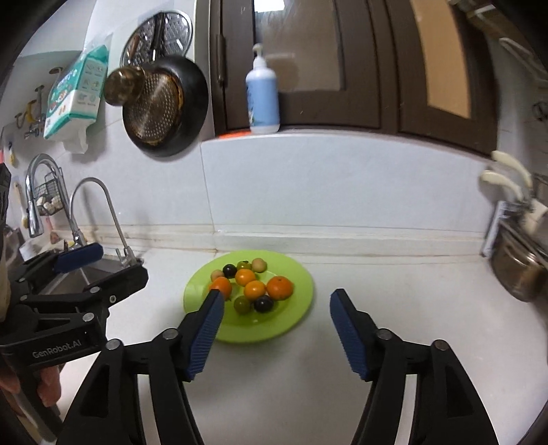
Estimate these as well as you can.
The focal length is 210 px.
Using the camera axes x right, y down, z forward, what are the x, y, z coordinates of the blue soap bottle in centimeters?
[-2.4, -23.0, 33.0]
